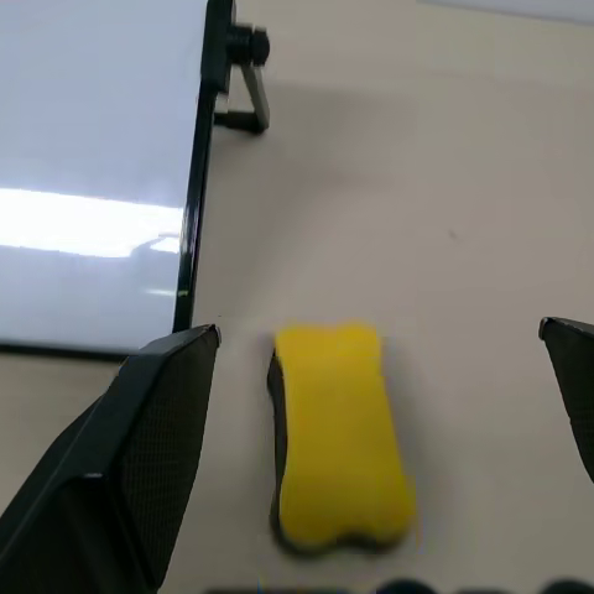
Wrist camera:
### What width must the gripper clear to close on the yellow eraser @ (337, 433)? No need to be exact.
4 centimeters.

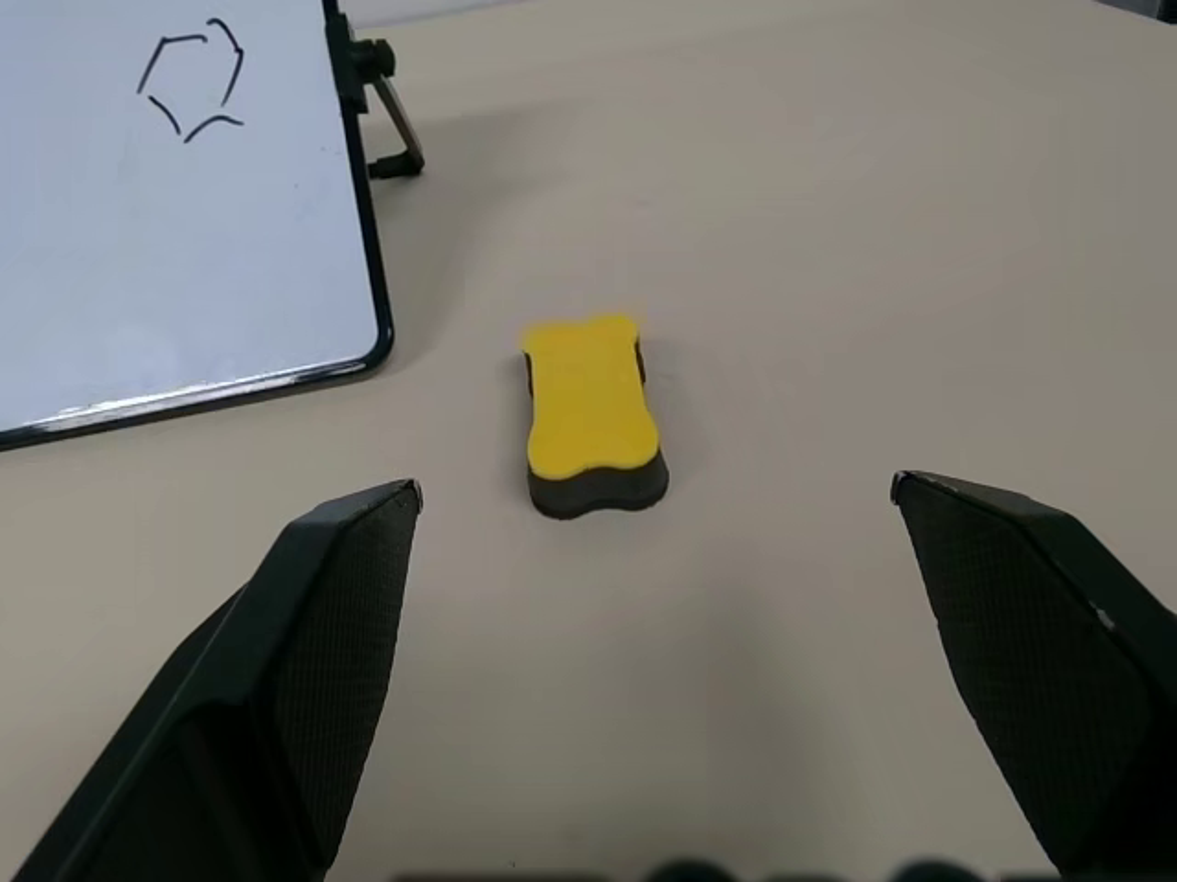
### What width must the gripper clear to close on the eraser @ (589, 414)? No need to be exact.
3 centimeters.

